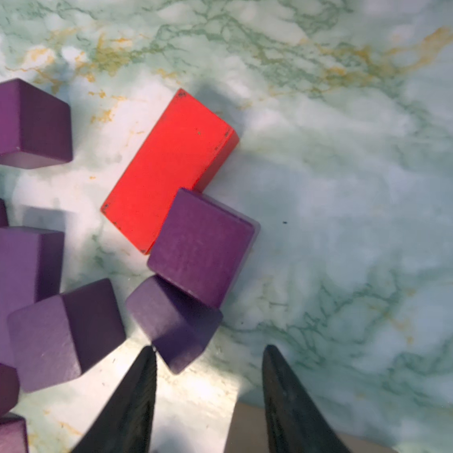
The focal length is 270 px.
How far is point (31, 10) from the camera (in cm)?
15.3
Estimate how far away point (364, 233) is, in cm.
10.6
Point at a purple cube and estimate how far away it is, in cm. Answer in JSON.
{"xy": [173, 326], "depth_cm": 9.2}
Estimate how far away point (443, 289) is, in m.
0.099
